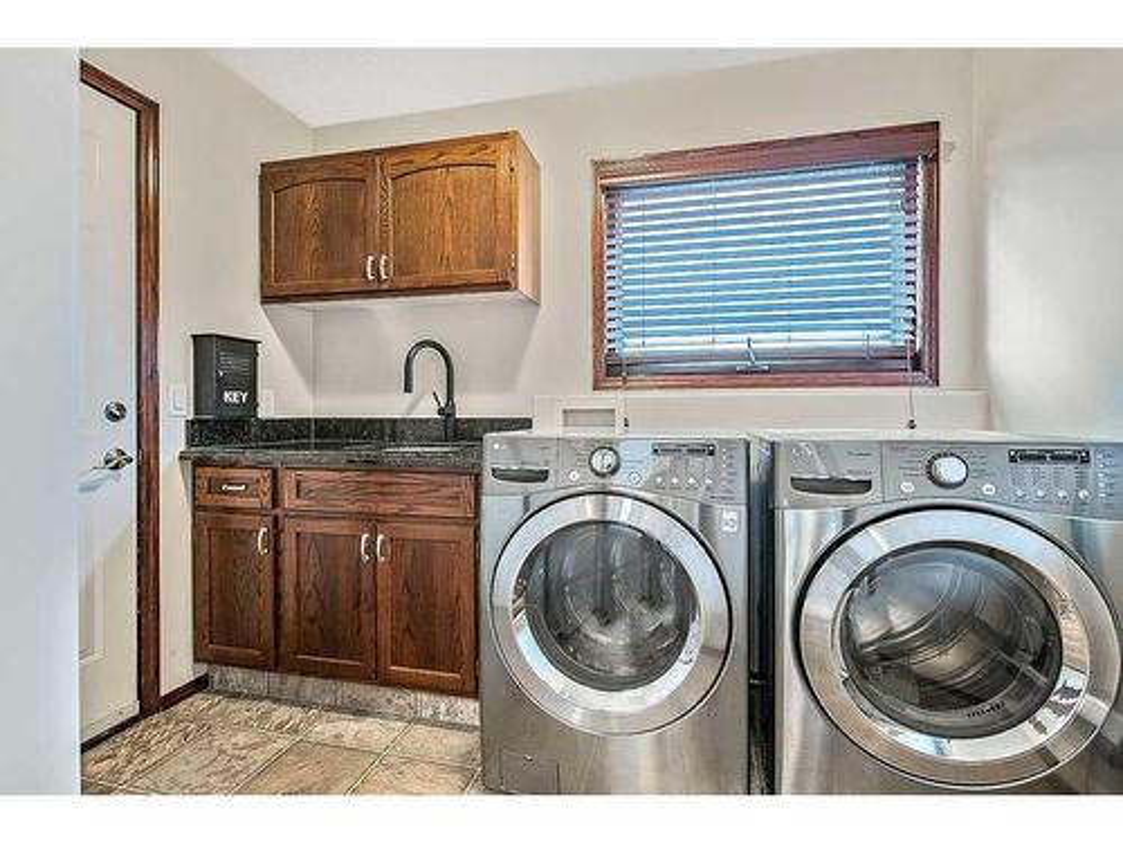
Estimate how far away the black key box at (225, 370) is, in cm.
216.7
